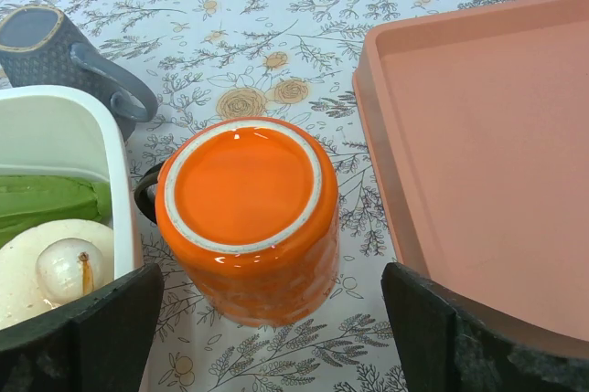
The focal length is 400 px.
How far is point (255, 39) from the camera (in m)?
0.346
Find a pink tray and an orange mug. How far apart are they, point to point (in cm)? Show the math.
Pink tray: pixel (508, 87), depth ≈ 27.1 cm
Orange mug: pixel (241, 209), depth ≈ 16.9 cm
Difference in the image plane ≈ 19.7 cm
Depth difference = 27.1 − 16.9 = 10.2 cm
Total distance = √(difference in the image plane² + depth difference²) = √(19.7² + 10.2²) = 22.2 cm
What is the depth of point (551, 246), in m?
0.218
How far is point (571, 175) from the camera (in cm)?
23.7
